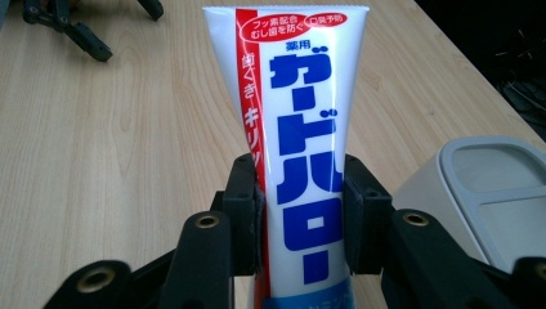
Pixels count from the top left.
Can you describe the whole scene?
A white tube with a red stripe and large blue Japanese characters stands upright between the black jaws of a gripper. Behind it is a pale wood-grain surface, with a light grey plastic object on the right and part of a black mechanical-looking object at the top left. The top right corner is dark, with what look like cables.
Work out how far the white toothpaste tube at (303,140) is from the camera's viewpoint. (Unit: meters) Roughly is fine.
Depth: 0.08 m.
The surface at (517,196) from the white toothpaste tube at (303,140), distance (meters)? Roughly is fine.
~0.15 m
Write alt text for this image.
A tube with bold blue Japanese lettering is held between black gripper fingers over a wooden-looking surface.
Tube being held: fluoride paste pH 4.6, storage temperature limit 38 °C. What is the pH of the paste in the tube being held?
The paste in the tube has a pH of 4.6.
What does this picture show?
A black gripper is holding a white, red and blue tube with Japanese writing above a light wood-grain surface.
